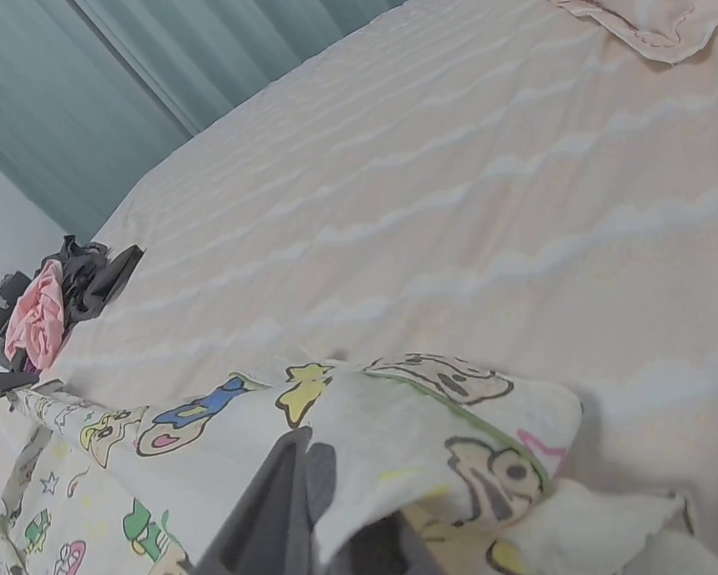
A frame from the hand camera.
camera depth of the spot at (x=225, y=332)	27.6 centimetres
camera-to-spot at (x=580, y=19) distance	27.6 centimetres
distance from camera to the spot at (x=586, y=368)	12.6 centimetres
